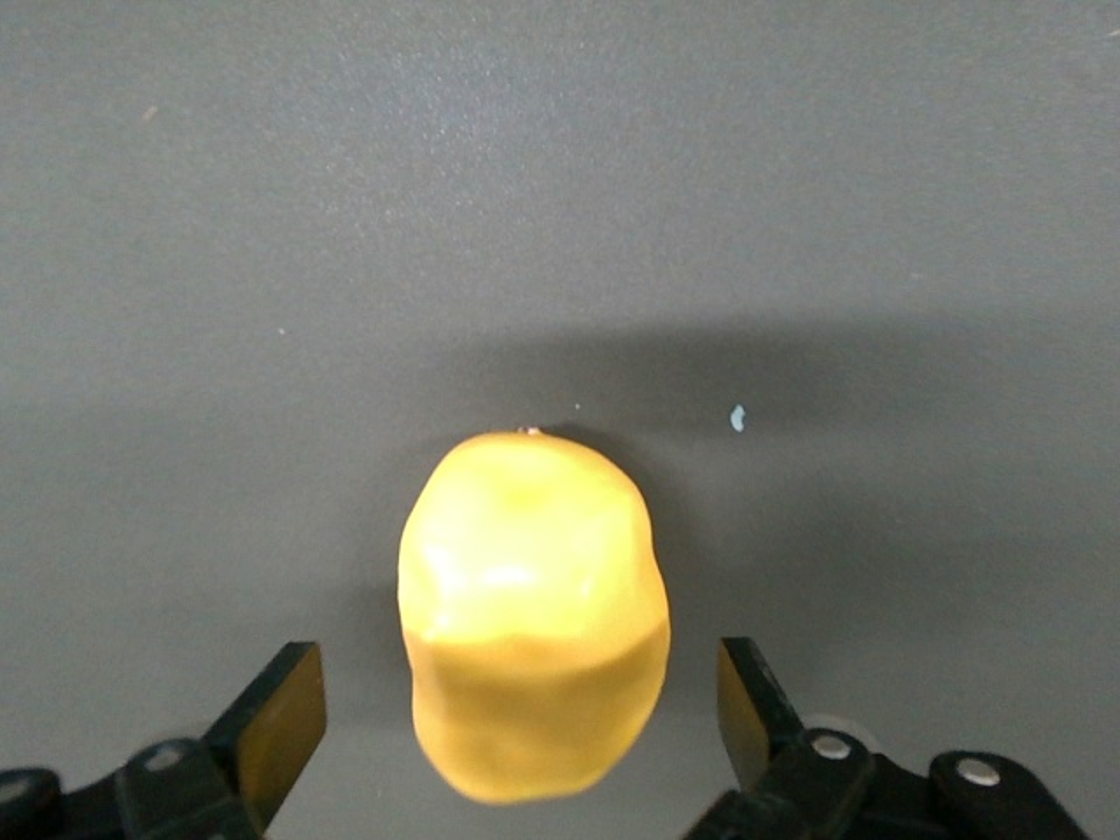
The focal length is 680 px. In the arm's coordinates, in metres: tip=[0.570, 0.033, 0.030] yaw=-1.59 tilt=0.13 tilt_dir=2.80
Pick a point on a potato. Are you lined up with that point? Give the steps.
Potato: at (534, 613)
Where the gripper would land: (522, 683)
Error right in the image ≈ 0.005 m
Error up in the image ≈ 0.027 m
Image right, in the arm's axes = (cos(yaw), sin(yaw)) = (cos(-1.59), sin(-1.59)) = (-0.019, -1.000)
Image up, in the arm's axes = (-sin(yaw), cos(yaw)) = (1.000, -0.019)
Move = error right · image right + error up · image up = 0.005 · (-0.019, -1.000) + 0.027 · (1.000, -0.019) = (0.027, -0.006) m
New position = tip + move = (0.570, 0.033) + (0.027, -0.006) = (0.597, 0.027) m
Length of the move = √(0.027² + (-0.006)²) = 0.028 m
Lined up (within 0.02 m)? 0.028 ≥ 0.02, so no
